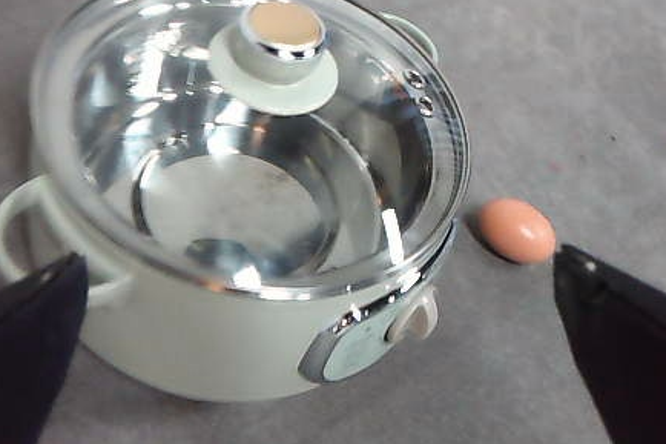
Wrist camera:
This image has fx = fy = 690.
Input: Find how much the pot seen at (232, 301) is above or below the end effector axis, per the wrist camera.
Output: down: 108 mm
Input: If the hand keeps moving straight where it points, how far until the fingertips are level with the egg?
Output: 342 mm
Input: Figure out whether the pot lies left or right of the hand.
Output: left
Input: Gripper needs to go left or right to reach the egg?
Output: right
